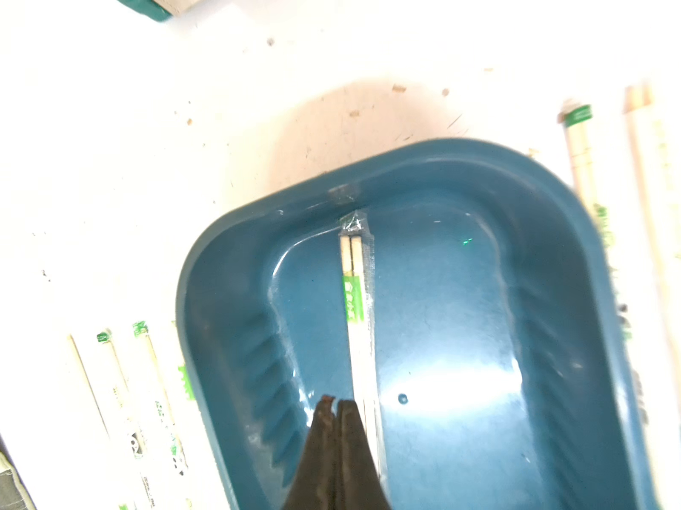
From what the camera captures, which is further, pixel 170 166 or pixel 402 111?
pixel 170 166

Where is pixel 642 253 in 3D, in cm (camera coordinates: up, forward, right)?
(0.1, 13.4, 14.0)

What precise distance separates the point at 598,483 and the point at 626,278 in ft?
0.28

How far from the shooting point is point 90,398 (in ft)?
0.82

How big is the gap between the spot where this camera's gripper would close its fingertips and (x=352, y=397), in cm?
9.3

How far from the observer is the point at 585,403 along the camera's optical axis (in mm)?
113

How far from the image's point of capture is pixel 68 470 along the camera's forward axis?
272mm

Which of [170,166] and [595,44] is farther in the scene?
[170,166]

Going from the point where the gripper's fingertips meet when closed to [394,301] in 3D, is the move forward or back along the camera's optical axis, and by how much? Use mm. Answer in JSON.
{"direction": "forward", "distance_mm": 70}

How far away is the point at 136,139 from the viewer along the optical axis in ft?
0.65

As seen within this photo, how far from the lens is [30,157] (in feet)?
0.74

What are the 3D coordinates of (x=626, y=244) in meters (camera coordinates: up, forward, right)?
(0.005, 0.135, 0.134)

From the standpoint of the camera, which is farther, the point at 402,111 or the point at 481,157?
the point at 402,111

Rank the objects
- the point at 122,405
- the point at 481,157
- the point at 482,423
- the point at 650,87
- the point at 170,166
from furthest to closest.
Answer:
1. the point at 122,405
2. the point at 170,166
3. the point at 482,423
4. the point at 650,87
5. the point at 481,157

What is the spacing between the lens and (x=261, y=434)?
0.16 m

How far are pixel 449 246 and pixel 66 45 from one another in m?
0.29

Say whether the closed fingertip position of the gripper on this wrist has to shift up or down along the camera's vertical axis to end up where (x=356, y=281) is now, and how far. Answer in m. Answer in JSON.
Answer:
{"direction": "up", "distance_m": 0.035}

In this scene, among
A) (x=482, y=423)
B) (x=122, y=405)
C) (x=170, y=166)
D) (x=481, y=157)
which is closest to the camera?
(x=481, y=157)

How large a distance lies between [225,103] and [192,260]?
0.11m

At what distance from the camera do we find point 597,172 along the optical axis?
0.13m

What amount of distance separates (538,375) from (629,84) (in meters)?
0.13

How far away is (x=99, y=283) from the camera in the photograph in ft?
0.74

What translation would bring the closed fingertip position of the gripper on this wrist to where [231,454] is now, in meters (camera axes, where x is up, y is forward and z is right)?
(-0.042, 0.044, -0.052)

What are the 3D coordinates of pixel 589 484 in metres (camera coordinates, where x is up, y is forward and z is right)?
(-0.092, 0.123, 0.107)

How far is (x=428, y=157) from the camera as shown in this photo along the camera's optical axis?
3.60 inches

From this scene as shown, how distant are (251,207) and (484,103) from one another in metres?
0.12

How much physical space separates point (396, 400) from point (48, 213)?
300mm
